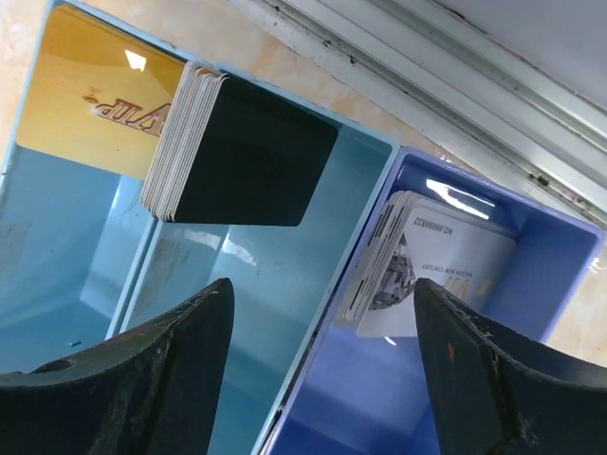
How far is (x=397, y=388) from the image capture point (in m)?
0.222

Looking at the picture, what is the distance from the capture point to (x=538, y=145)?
218 millimetres

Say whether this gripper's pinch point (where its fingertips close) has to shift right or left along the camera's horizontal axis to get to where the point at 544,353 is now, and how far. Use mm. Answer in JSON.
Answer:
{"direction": "right", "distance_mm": 42}

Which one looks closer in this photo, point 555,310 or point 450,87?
point 555,310

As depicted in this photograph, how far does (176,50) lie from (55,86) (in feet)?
0.172

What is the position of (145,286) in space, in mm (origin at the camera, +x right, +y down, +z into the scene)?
(-68, 26, 184)

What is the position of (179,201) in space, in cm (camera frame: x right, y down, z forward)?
(-4.4, -0.9, 15.1)

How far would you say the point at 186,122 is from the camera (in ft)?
0.480

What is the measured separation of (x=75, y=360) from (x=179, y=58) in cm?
13.0

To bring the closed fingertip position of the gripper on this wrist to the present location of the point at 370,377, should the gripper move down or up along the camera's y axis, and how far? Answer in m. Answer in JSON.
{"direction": "down", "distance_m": 0.062}

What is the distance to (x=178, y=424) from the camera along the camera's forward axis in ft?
0.314

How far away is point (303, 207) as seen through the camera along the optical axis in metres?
0.218

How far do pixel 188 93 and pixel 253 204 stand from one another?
57mm

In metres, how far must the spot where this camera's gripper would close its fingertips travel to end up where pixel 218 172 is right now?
0.059

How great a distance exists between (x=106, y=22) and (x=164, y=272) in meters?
0.105

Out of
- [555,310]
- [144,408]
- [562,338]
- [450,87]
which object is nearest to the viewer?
[144,408]

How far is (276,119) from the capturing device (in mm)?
169

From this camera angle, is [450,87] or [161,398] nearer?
[161,398]

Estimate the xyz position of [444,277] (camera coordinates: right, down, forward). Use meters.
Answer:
(0.060, 0.021, 0.170)

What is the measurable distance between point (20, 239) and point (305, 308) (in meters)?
0.146

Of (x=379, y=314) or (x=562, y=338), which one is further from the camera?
(x=562, y=338)

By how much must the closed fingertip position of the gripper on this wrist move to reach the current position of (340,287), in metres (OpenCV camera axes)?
(0.006, 0.001, 0.001)

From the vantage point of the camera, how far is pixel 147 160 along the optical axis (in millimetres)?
191

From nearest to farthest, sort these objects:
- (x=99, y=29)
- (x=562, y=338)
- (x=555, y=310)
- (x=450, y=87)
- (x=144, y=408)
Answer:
(x=144, y=408)
(x=555, y=310)
(x=99, y=29)
(x=562, y=338)
(x=450, y=87)

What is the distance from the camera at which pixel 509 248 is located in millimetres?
186

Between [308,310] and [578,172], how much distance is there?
16.7 cm

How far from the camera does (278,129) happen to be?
0.567 feet
